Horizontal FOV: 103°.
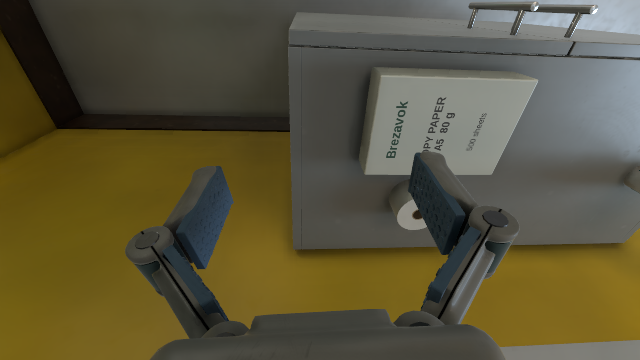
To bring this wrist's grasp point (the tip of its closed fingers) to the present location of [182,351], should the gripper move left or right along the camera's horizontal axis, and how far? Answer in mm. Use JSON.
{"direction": "left", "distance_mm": 27}

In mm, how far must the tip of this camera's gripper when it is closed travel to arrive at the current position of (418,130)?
278

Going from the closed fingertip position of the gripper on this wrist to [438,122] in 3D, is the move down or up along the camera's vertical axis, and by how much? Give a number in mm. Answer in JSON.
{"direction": "up", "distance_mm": 79}

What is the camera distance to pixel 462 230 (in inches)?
4.06

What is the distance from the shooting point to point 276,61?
1081mm

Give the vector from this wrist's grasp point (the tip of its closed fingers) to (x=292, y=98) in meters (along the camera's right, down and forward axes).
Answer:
(-0.040, -0.119, 0.243)

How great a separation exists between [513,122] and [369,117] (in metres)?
0.205

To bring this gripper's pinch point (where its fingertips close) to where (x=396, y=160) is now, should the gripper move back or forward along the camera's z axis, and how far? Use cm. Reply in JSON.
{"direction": "forward", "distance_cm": 25.6}

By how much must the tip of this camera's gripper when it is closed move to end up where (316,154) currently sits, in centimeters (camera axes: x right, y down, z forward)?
(-0.5, -4.2, 29.8)

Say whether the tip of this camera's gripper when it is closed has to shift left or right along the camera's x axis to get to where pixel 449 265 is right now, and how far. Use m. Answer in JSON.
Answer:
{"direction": "right", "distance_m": 0.039}

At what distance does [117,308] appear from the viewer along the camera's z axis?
17.95 inches

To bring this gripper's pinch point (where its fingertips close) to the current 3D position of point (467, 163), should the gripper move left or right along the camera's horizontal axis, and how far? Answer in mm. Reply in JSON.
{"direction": "right", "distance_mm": 232}

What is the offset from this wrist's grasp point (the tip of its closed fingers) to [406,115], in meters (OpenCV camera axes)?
(0.119, -0.087, 0.215)

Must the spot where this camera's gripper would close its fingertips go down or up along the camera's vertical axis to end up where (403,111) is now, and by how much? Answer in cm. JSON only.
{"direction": "up", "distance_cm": 9.1}

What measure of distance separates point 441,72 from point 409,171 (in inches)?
5.73

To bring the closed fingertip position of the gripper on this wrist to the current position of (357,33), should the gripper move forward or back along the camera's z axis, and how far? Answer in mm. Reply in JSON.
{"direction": "forward", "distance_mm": 202}

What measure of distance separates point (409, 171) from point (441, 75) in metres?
0.143

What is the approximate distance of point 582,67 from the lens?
0.379 m

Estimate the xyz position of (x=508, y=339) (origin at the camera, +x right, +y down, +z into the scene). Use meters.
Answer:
(0.322, 0.273, 0.440)

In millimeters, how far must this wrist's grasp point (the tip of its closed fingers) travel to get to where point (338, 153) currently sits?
304
